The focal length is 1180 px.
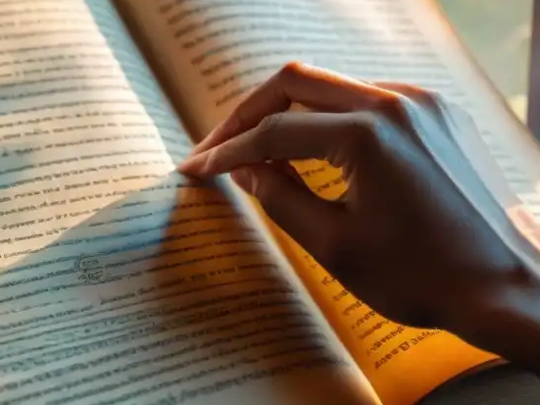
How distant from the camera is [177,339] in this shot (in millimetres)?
536

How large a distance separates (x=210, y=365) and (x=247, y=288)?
2.4 inches

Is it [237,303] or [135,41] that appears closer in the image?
[237,303]

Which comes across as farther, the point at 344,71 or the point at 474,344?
the point at 344,71

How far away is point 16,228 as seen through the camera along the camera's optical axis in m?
0.56

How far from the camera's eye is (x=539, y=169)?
2.34ft

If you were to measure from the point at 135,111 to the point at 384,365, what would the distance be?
0.19 meters

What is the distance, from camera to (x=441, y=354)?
0.57 meters

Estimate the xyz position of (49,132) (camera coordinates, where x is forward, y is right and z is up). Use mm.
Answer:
(611, -116, 36)

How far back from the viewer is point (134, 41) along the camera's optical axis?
71 centimetres

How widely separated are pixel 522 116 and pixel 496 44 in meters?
0.14

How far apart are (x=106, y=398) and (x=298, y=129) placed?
0.54 feet

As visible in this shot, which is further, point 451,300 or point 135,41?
point 135,41

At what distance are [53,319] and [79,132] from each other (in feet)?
0.42

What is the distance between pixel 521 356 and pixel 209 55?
10.5 inches

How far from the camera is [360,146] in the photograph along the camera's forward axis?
555 mm

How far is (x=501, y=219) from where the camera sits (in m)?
0.57

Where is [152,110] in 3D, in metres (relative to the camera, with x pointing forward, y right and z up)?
(0.66, -0.07, 0.05)

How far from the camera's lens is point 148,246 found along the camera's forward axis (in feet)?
1.90

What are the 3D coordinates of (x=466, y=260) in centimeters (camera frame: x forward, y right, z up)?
(53, 9, -3)

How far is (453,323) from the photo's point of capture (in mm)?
531
